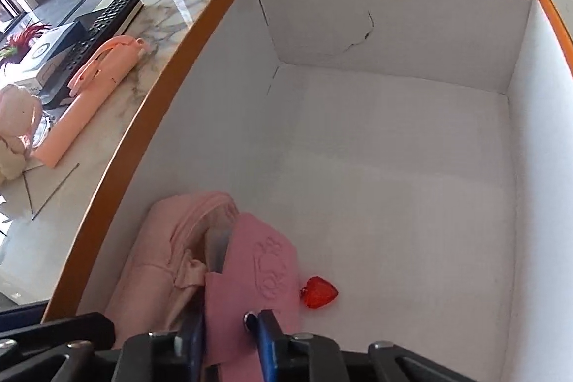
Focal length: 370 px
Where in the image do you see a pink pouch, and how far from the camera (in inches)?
159,265, 6.2 in
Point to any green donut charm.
I don't see the green donut charm anywhere in the frame.
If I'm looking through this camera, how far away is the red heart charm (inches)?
roughly 8.3 in
